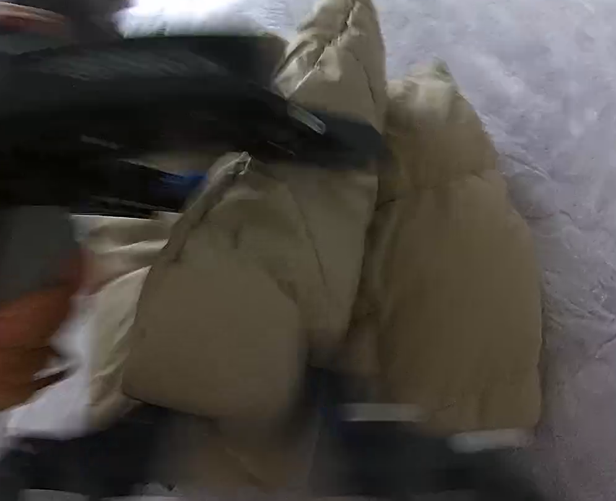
the spot at 199,25 distance from lens (inches):
19
the spot at 153,18 camera distance (inches):
22
the spot at 556,409 range from camera (inches):
7
the spot at 252,21 distance from viewpoint (inches):
16
